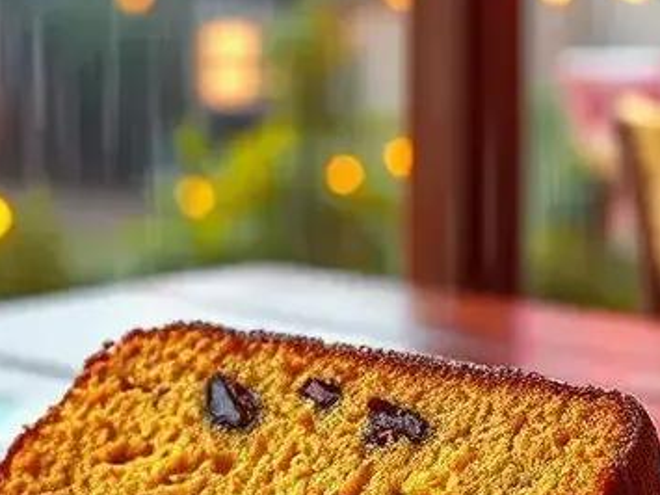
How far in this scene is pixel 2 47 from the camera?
135 inches

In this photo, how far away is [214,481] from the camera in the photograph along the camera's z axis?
726 millimetres

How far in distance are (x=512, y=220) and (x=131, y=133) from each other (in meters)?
1.30

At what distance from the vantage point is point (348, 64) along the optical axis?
3860mm

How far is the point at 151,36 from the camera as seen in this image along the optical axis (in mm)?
3614

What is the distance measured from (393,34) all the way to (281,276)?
235 centimetres

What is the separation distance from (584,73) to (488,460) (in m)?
6.13

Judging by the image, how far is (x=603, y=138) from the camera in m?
6.40

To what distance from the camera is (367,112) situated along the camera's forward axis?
3896mm

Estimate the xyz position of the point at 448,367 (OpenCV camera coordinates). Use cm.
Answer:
(4, 4, 73)

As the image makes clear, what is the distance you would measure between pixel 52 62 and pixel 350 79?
2.05 feet

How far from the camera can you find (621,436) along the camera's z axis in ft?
2.18

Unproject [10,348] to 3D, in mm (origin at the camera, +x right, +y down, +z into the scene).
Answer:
(-199, 63, 1328)

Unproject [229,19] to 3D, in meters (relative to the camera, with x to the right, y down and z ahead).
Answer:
(-0.18, -0.40, 3.74)

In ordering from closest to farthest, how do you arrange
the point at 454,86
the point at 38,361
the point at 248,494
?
1. the point at 248,494
2. the point at 38,361
3. the point at 454,86

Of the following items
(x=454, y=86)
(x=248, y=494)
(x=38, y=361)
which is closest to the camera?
(x=248, y=494)

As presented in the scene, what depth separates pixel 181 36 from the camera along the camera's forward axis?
369cm

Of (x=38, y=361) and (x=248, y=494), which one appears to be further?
(x=38, y=361)

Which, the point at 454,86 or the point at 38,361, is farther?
the point at 454,86

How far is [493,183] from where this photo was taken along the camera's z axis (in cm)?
241

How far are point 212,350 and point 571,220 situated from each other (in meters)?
4.77

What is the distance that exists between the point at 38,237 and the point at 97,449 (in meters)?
2.58
